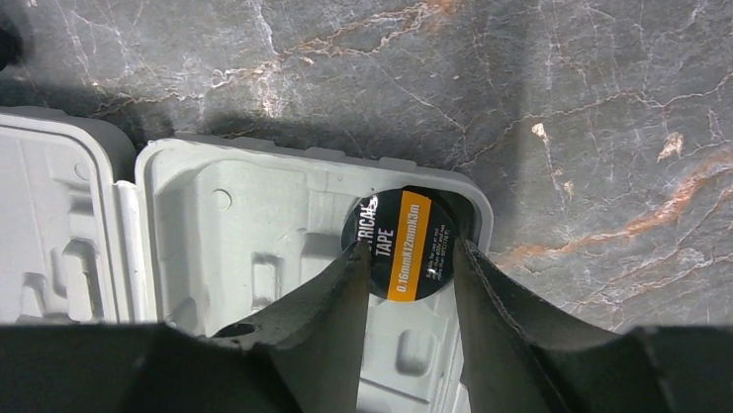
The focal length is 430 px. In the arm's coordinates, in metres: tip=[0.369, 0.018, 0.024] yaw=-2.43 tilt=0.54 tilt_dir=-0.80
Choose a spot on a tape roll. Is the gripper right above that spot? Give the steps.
Tape roll: at (398, 219)
Where the gripper would land: (412, 247)
Error right in the image ≈ -0.004 m
Error up in the image ≈ 0.011 m
Image right, in the arm's axes = (cos(yaw), sin(yaw)) = (cos(-2.43), sin(-2.43)) = (-0.757, -0.653)
Image up, in the arm's axes = (-sin(yaw), cos(yaw)) = (0.653, -0.757)
Move = error right · image right + error up · image up = -0.004 · (-0.757, -0.653) + 0.011 · (0.653, -0.757) = (0.010, -0.006) m
Goal = tip + move = (0.369, 0.018) + (0.010, -0.006) = (0.379, 0.012) m
Length of the move = √(0.010² + (-0.006)²) = 0.012 m
Lined up (within 0.02 m)? 0.012 < 0.02, so yes
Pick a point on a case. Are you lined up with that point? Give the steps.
Case: at (174, 234)
Where the gripper would land: (412, 247)
Error right in the image ≈ -0.090 m
Error up in the image ≈ 0.000 m
Image right, in the arm's axes = (cos(yaw), sin(yaw)) = (cos(-2.43), sin(-2.43)) = (-0.757, -0.653)
Image up, in the arm's axes = (-sin(yaw), cos(yaw)) = (0.653, -0.757)
Move = error right · image right + error up · image up = -0.090 · (-0.757, -0.653) + 0.000 · (0.653, -0.757) = (0.068, 0.059) m
Goal = tip + move = (0.369, 0.018) + (0.068, 0.059) = (0.437, 0.077) m
Length of the move = √(0.068² + 0.059²) = 0.090 m
Lined up (within 0.02 m)? 0.090 ≥ 0.02, so no
